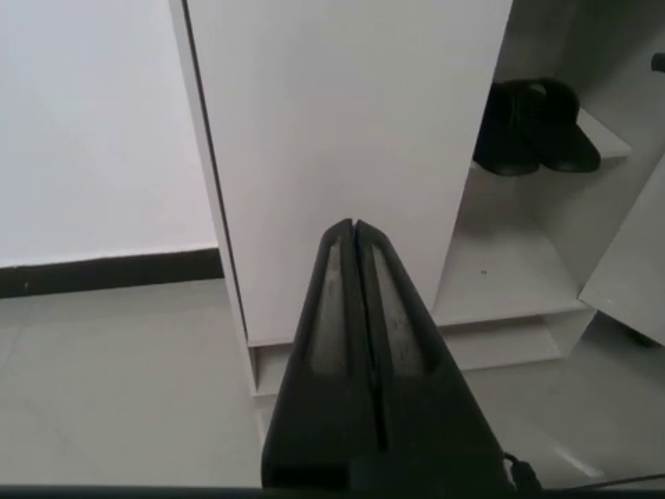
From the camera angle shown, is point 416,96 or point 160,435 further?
point 160,435

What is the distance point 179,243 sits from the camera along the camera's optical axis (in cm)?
66.7

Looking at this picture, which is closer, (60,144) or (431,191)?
(431,191)

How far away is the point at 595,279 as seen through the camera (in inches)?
21.99

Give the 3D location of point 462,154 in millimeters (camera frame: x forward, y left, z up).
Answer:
(379, -107, 78)

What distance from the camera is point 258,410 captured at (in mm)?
586

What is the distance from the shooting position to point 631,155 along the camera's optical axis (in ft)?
1.606

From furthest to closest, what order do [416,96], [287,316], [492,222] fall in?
[492,222] > [287,316] > [416,96]

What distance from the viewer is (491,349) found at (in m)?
0.658

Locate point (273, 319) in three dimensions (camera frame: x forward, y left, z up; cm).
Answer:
(47.6, 6.2, -7.4)

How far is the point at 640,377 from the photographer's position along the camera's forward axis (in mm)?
652

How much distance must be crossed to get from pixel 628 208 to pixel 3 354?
0.816 m

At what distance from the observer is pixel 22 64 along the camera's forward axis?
0.491 m

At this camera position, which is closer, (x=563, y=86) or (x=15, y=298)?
(x=563, y=86)

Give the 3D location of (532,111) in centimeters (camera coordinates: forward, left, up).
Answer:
(50.8, -22.1, 15.2)

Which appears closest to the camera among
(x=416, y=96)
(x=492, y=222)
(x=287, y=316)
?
(x=416, y=96)

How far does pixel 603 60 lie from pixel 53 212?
0.709 m

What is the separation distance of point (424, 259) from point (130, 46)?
0.397 m

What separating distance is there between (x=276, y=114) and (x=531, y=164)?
0.267 metres

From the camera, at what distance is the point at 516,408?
612 mm

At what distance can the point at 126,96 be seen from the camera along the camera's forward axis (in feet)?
1.729

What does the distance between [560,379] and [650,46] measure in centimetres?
42.8

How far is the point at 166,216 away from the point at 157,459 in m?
0.318
